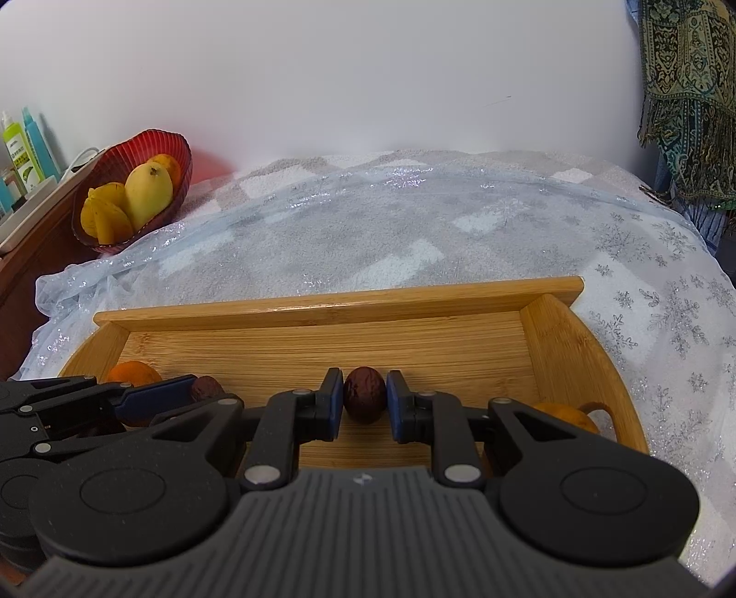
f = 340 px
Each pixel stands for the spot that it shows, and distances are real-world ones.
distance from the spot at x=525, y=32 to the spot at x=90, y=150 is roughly 30.2 inches
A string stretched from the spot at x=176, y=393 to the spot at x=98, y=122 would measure 24.5 inches.
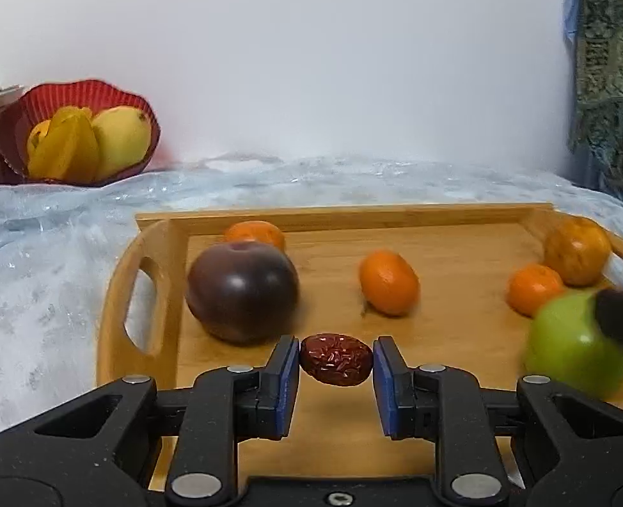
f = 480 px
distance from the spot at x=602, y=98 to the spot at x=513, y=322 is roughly 22.6 inches
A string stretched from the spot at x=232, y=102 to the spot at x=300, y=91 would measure 4.1 inches.
